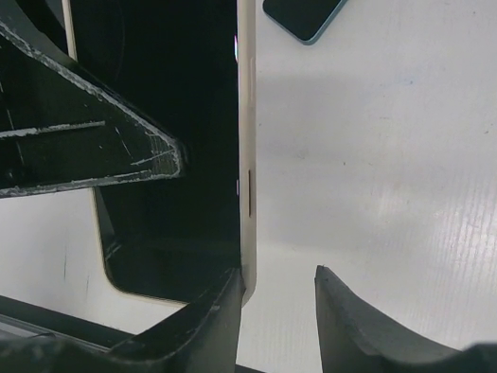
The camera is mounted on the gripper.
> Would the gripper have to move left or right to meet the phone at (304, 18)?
right
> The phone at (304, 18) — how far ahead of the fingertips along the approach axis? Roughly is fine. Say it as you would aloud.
twelve inches
